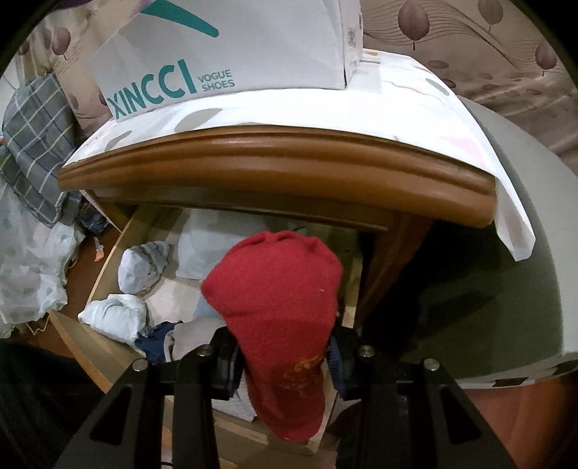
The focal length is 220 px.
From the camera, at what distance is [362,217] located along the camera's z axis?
0.505 ft

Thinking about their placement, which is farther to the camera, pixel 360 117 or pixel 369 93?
pixel 369 93

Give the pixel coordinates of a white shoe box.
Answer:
(235, 47)

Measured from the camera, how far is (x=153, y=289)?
0.316m

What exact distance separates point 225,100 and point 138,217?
0.970 ft

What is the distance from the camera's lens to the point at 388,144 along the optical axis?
0.079 m

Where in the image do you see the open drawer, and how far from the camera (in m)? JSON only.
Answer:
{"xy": [108, 260], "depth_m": 0.275}

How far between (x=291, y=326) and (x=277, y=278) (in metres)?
0.020

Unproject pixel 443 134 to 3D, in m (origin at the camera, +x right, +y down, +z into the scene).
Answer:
(0.079, -0.058, 0.079)

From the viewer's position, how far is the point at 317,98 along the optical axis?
0.356 feet

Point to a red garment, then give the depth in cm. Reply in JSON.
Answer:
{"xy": [278, 307], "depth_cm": 8.6}

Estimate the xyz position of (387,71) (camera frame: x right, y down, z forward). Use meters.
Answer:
(0.106, -0.185, 0.158)

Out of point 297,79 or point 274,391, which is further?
point 297,79

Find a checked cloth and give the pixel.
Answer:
(36, 144)

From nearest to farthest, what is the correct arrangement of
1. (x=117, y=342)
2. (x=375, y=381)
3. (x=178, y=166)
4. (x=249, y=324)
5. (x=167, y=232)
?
(x=375, y=381) < (x=249, y=324) < (x=178, y=166) < (x=117, y=342) < (x=167, y=232)

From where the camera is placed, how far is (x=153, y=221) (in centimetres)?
36.1

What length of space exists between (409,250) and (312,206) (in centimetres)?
8.7

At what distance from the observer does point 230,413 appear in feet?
0.559

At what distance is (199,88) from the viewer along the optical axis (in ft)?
0.472

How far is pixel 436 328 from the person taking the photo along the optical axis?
0.244 metres

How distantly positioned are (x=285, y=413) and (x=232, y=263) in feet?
0.277
